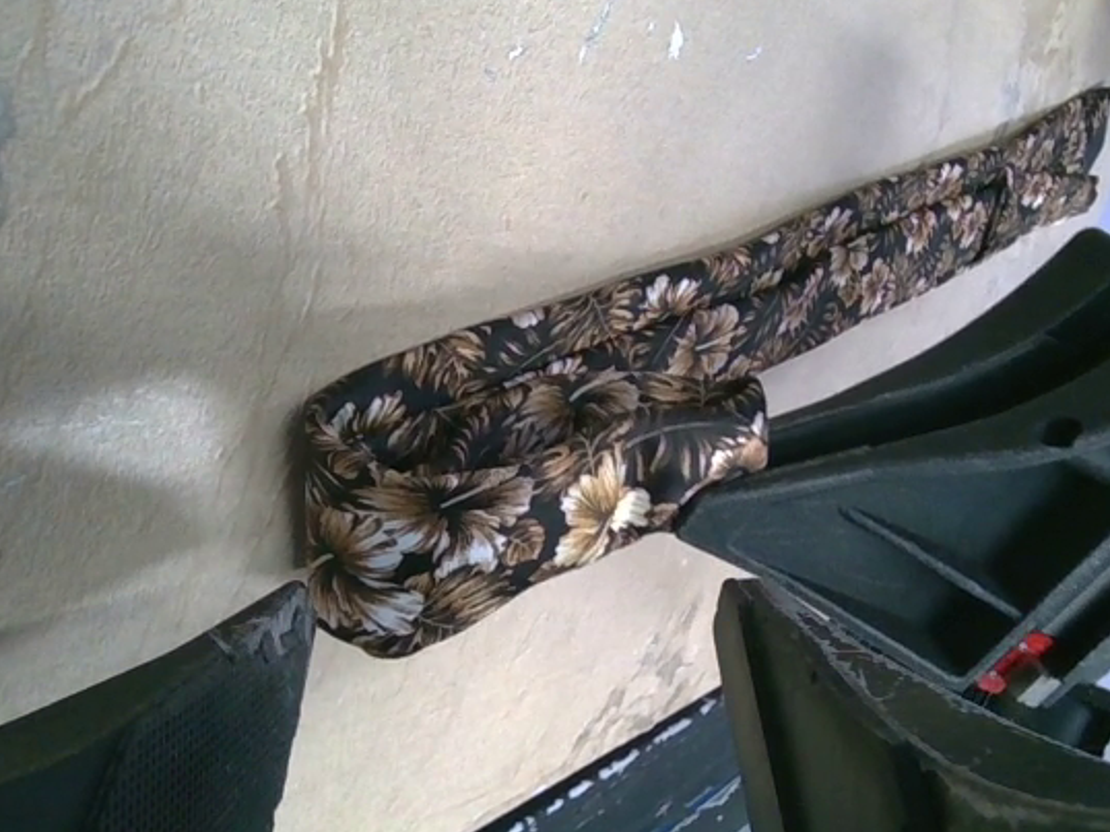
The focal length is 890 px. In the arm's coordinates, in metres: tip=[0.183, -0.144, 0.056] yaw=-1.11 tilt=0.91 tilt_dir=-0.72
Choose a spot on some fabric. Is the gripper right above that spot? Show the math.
Fabric: pixel (518, 444)
Where the gripper would land: (469, 562)
Error right in the image: about 0.030 m
Error up in the image: about 0.005 m
Image right, in the arm's axes = (cos(yaw), sin(yaw)) = (cos(-1.11), sin(-1.11)) = (0.445, -0.896)
Image up, in the arm's axes = (-sin(yaw), cos(yaw)) = (0.896, 0.445)
Move = error right * image right + error up * image up = 0.030 * (0.445, -0.896) + 0.005 * (0.896, 0.445) = (0.018, -0.025) m
New position = tip + move = (0.183, -0.144) + (0.018, -0.025) = (0.201, -0.169) m
Distance to move = sqrt(0.018^2 + (-0.025)^2) = 0.031 m
Lined up (within 0.02 m)? 0.031 >= 0.02, so no
